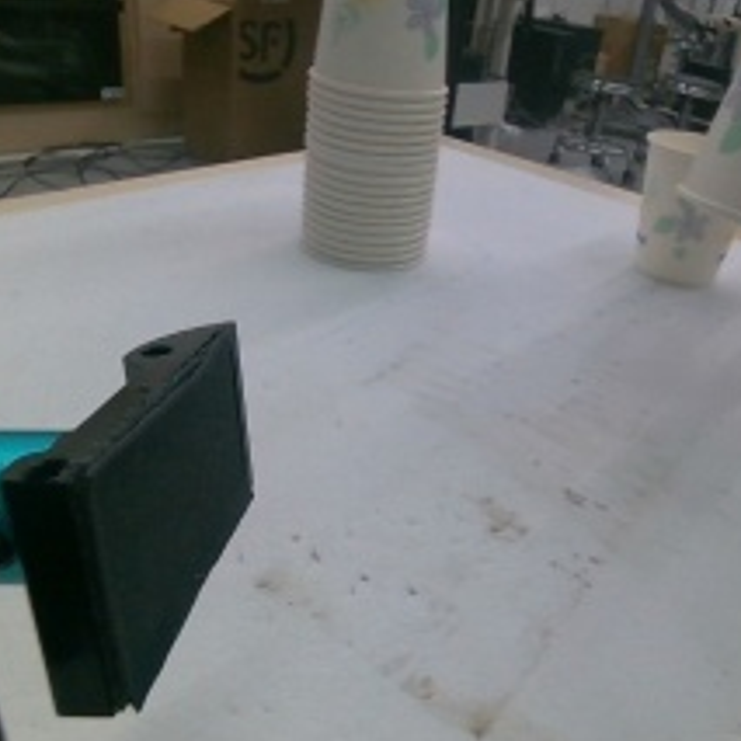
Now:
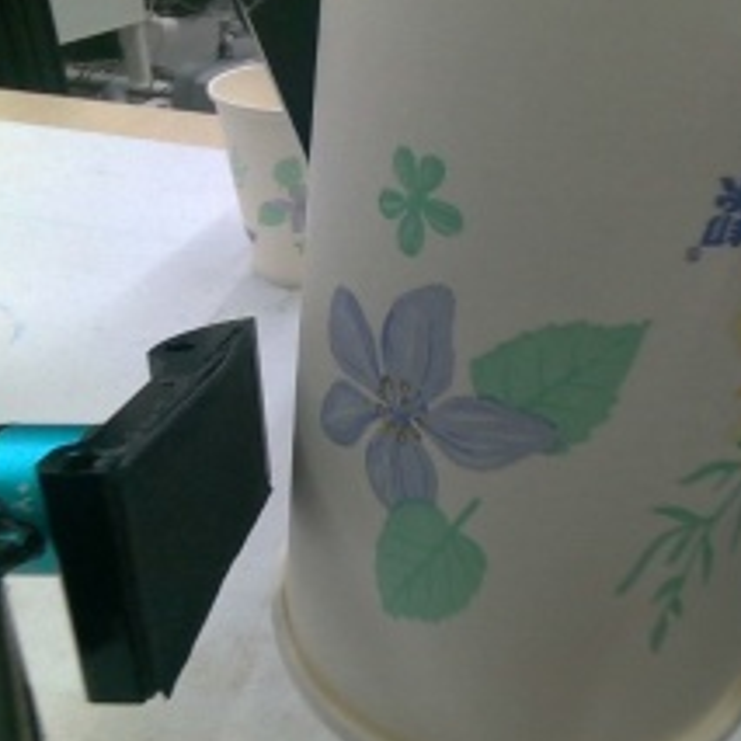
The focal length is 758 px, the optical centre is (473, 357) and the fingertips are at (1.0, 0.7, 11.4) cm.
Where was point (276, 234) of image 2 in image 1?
[662, 240]
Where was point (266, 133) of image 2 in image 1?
[676, 167]
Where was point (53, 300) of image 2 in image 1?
[507, 249]
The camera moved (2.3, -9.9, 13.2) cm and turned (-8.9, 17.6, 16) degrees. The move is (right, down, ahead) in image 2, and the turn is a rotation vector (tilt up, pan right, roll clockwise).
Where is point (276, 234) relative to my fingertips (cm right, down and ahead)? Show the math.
In image 1: (662, 240)
Lens distortion: small
With the camera's turn undone = (662, 240) rotated by (8.9, -17.6, -16) degrees = (374, 104)
Disparity in y = 104 - 234 = -130 px
Pixels from centre = 104 - 357 = -253 px
Depth = (focal length * move down - pixels from centre * move ahead) / disparity = (758 * (-9.9) - (-253) * 13.2) / (-130) = (-7504.2 - (-3339.6)) / (-130) = -4164.6 / (-130) = 32.0 cm
Right of the camera = (x - centre x) * depth / focal length = (276 - 473) * 32.0 / 758 = -8.3 cm
Down from the camera = (y - centre y) * depth / focal length = (234 - 357) * 32.0 / 758 = -5.2 cm
Offset = (right, down, depth) - fingertips = (-8.3, -5.2, 32.0) - (1.0, 0.7, 11.4) = (-9.3, -5.9, 20.6) cm
Would the fingertips close on that exact spot? no
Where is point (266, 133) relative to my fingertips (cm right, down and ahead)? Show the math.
In image 1: (676, 167)
Lens distortion: small
With the camera's turn undone = (676, 167) rotated by (8.9, -17.6, -16) degrees = (367, 24)
Disparity in y = 24 - 133 = -109 px
Pixels from centre = 24 - 357 = -333 px
Depth = (focal length * move down - pixels from centre * move ahead) / disparity = (758 * (-9.9) - (-333) * 13.2) / (-109) = (-7504.2 - (-4395.6)) / (-109) = -3108.6 / (-109) = 28.5 cm
Right of the camera = (x - centre x) * depth / focal length = (266 - 473) * 28.5 / 758 = -7.8 cm
Down from the camera = (y - centre y) * depth / focal length = (133 - 357) * 28.5 / 758 = -8.4 cm
Offset = (right, down, depth) - fingertips = (-7.8, -8.4, 28.5) - (1.0, 0.7, 11.4) = (-8.8, -9.1, 17.1) cm
Would the fingertips close on that exact spot? no
